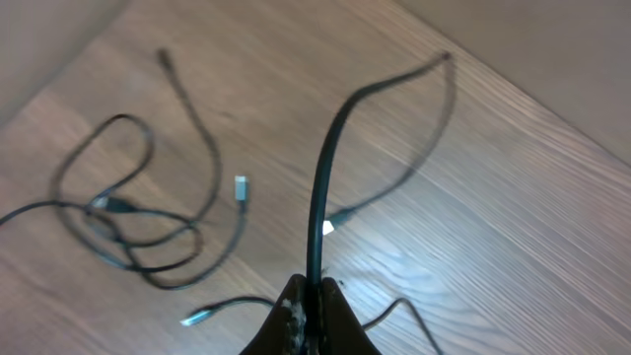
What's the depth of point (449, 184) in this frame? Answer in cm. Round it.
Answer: around 39 centimeters
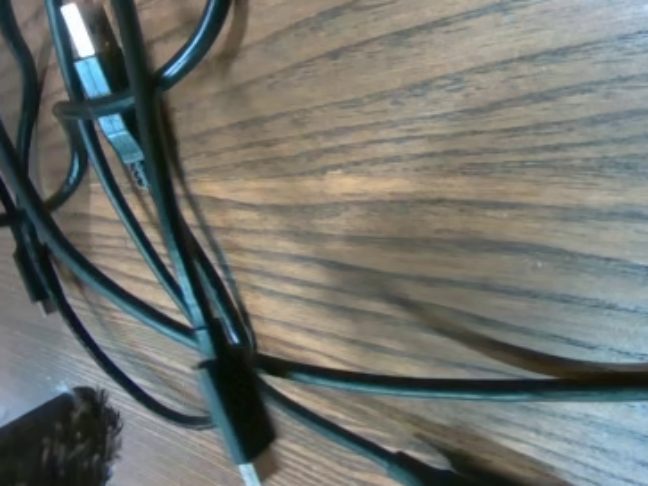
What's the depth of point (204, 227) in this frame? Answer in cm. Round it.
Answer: around 18 centimeters
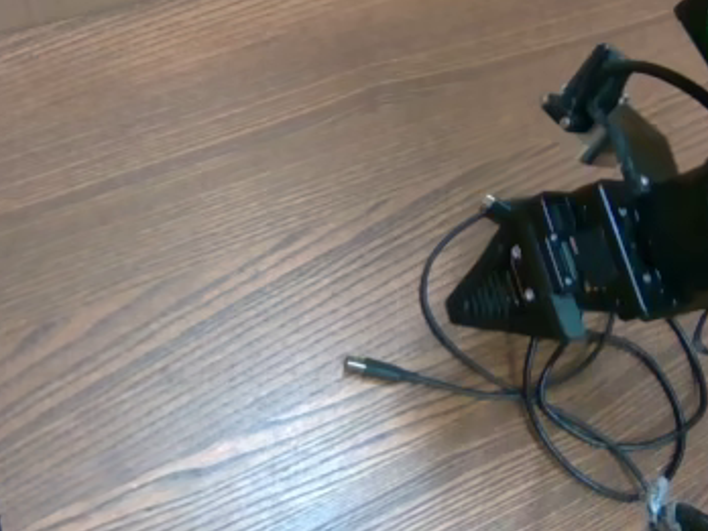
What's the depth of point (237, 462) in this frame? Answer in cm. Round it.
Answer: around 41 centimeters
